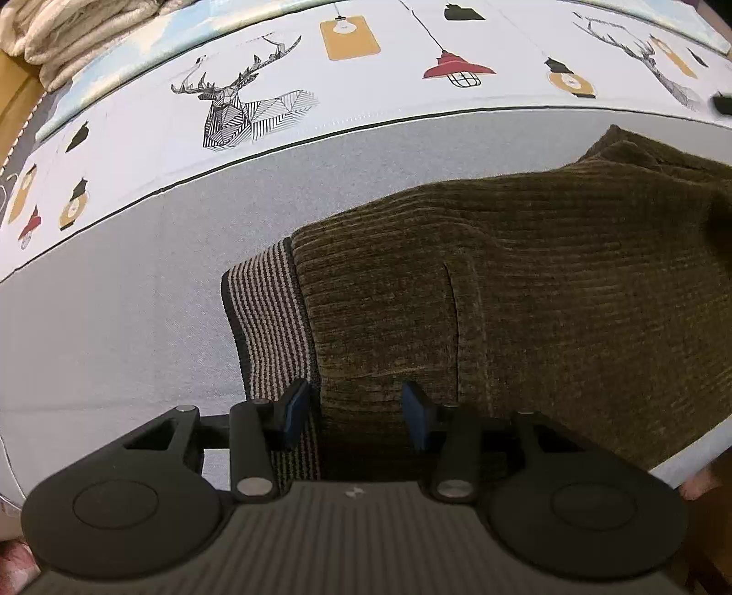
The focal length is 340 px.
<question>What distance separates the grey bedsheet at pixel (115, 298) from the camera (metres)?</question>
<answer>Around 0.252 m</answer>
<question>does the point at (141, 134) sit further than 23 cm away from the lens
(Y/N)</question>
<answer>Y</answer>
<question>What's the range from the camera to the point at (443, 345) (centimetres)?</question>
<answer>Around 13.9 cm</answer>
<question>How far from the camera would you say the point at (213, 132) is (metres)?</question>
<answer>Around 0.292 m</answer>
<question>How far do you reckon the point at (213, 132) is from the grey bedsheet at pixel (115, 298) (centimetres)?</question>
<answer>Around 18.8 cm</answer>
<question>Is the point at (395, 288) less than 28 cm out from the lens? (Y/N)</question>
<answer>Y</answer>
